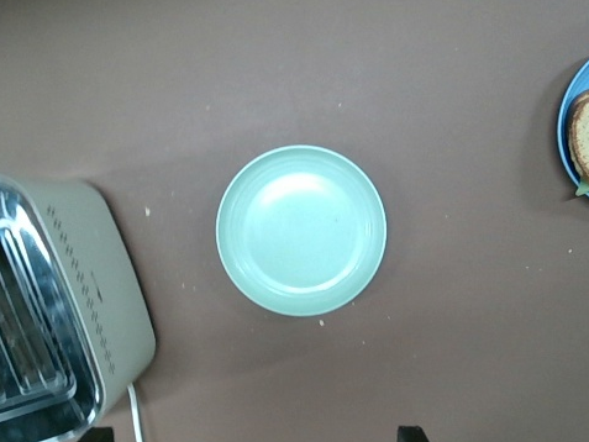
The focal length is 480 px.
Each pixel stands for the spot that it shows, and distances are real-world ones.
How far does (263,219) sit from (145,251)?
153 mm

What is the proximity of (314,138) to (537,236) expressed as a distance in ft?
0.97

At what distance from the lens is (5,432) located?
0.42m

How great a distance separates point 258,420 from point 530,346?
0.35 meters

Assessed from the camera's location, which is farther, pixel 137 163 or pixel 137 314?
pixel 137 163

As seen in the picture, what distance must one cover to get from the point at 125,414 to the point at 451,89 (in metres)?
0.57

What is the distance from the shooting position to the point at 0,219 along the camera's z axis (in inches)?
15.86

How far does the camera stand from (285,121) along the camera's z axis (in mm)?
576

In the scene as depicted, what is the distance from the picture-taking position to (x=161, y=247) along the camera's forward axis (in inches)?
23.14

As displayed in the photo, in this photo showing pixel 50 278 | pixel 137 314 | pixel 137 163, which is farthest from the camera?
pixel 137 163

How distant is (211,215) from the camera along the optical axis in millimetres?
584

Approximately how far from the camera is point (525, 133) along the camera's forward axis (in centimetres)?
57.4

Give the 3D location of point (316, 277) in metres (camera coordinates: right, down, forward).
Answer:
(0.027, 0.068, 0.578)

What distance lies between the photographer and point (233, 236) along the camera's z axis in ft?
1.88

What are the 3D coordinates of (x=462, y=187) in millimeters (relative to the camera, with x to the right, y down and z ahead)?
(201, -40, 578)

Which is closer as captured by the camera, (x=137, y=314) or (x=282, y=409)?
(x=137, y=314)

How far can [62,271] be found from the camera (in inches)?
16.48

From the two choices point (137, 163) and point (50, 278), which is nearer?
point (50, 278)

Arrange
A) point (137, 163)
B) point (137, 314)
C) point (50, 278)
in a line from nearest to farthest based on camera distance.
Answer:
1. point (50, 278)
2. point (137, 314)
3. point (137, 163)

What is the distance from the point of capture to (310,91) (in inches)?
22.58

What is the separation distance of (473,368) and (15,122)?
640mm

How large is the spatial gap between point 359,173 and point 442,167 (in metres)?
0.10

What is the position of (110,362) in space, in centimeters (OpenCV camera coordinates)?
(-17.6, 13.5, 44.6)
